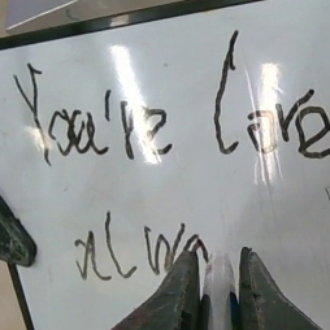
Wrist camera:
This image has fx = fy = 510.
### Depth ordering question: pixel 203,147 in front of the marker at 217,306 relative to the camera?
No.

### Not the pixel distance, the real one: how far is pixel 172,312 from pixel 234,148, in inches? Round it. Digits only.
5

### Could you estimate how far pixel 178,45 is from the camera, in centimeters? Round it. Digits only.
22

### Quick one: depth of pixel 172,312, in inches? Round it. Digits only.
4

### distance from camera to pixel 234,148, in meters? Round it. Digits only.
0.22

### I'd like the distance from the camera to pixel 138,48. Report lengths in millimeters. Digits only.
227

